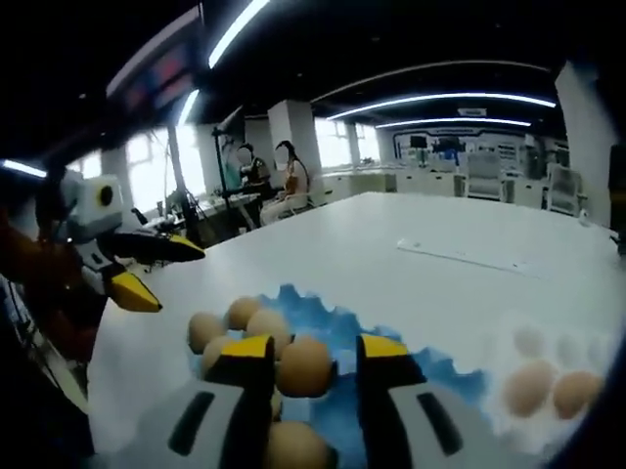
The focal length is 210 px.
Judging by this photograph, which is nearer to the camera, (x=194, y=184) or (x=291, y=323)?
(x=291, y=323)

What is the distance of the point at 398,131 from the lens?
5.785m

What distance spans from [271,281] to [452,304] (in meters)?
0.267

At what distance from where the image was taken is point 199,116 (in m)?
3.310

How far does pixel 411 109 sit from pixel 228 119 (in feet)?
19.136

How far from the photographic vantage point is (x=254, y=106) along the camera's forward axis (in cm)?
378.2

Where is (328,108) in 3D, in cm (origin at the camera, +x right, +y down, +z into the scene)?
(33.4, -359.0, 469.6)

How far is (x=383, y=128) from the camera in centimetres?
581.5

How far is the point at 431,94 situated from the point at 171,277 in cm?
519.8

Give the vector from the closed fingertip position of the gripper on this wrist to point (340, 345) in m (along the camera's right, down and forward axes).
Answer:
(0.010, 0.034, 0.032)

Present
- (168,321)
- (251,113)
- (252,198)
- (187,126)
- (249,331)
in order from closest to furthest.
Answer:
(249,331) → (168,321) → (252,198) → (187,126) → (251,113)

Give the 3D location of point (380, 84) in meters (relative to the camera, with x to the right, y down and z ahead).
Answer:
(1.350, -3.315, 3.222)

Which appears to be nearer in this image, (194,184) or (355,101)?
(194,184)

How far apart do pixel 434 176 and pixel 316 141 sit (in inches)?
119.02

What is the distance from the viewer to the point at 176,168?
23.58 inches

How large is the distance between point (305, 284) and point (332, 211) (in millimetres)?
488

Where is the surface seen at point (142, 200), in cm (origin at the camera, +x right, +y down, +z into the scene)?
(-340.3, -80.8, 290.2)

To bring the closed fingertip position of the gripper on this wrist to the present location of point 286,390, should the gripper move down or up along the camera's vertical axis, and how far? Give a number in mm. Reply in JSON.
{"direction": "down", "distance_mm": 40}

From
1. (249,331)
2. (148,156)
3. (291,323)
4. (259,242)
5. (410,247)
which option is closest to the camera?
(249,331)

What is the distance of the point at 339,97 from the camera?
396.1cm

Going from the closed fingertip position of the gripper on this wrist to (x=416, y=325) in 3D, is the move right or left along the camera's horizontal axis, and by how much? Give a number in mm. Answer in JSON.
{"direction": "right", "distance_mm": 94}

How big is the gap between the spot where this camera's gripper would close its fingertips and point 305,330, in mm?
48

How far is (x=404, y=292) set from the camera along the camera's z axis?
24.3cm

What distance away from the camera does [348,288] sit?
275 mm

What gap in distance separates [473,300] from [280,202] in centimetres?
203.7

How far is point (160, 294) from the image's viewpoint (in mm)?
314
